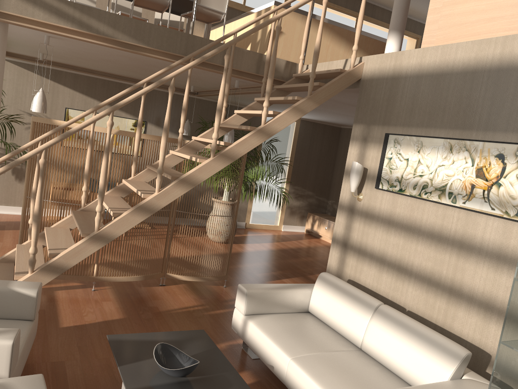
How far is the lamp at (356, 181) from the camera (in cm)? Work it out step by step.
Edge pixels: (358, 162), (357, 200)
Actual size ≈ 33.8 cm
Apparent size = √((358 - 357)² + (200 - 162)²) = 38 px
Focal length ≈ 450 px
Distance from the camera = focal length · actual size / apparent size = 450 · 33.8 / 38 = 400.3 cm
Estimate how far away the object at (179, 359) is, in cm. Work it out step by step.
Edge pixels: (154, 347), (193, 370)
Actual size ≈ 26.9 cm
Apparent size = √((193 - 154)² + (370 - 347)²) = 45 px
Distance from the camera = focal length · actual size / apparent size = 450 · 26.9 / 45 = 269.0 cm
